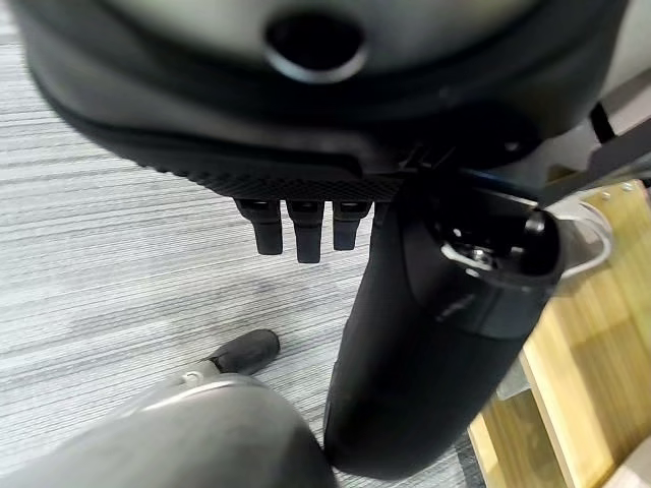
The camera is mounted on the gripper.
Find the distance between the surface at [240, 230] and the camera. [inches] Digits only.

22.9

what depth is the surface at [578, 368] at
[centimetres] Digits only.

37.4

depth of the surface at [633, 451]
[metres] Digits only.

0.348

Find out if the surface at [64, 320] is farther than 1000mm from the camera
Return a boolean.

false

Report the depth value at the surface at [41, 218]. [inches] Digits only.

20.4

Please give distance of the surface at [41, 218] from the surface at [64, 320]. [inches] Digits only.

7.1

